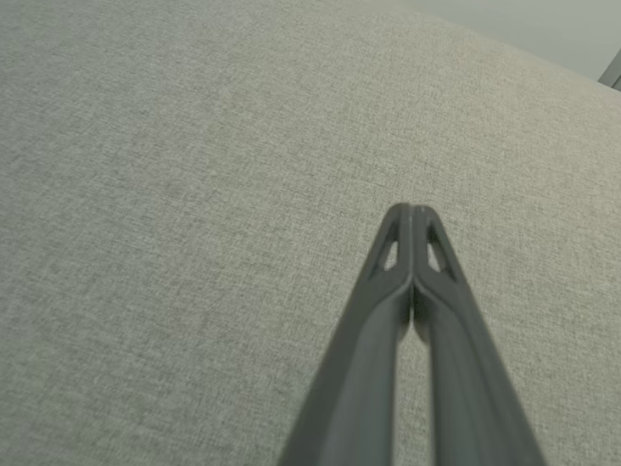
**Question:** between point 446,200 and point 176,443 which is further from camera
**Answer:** point 446,200

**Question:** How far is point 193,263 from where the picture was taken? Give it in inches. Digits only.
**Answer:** 6.7

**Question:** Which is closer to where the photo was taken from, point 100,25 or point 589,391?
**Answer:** point 589,391

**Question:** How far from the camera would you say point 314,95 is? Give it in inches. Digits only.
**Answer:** 9.4

